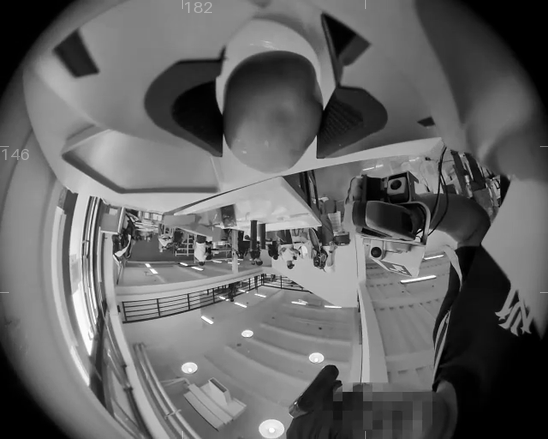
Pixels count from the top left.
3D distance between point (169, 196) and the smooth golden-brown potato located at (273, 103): 54 centimetres
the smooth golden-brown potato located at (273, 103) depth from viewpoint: 6 centimetres
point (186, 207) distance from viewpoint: 55 centimetres
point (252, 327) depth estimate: 515 centimetres
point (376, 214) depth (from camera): 10 centimetres
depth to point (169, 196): 42 centimetres
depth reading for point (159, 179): 26 centimetres
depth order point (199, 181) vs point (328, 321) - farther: point (328, 321)
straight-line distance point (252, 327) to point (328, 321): 369 centimetres
